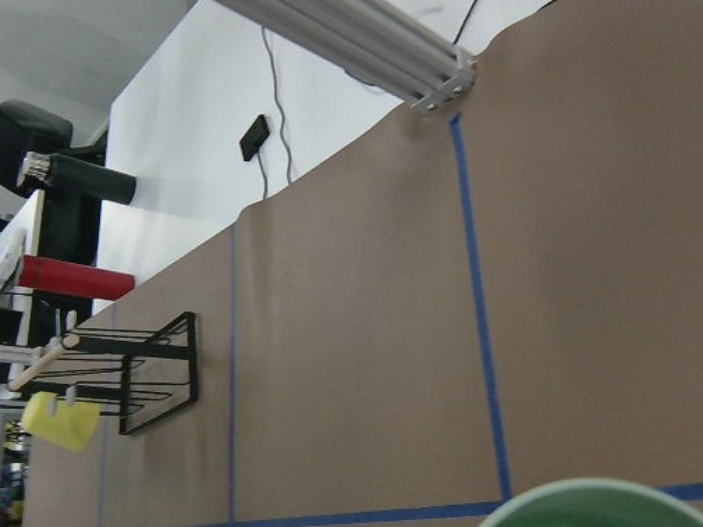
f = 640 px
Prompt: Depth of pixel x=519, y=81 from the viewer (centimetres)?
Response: 56.9

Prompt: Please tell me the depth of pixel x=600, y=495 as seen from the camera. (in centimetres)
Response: 17.8

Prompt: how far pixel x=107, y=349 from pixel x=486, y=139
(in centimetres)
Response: 54.7

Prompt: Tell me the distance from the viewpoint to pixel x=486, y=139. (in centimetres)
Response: 58.5

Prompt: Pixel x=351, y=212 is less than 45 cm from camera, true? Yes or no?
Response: No

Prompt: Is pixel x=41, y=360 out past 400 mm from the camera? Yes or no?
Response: Yes

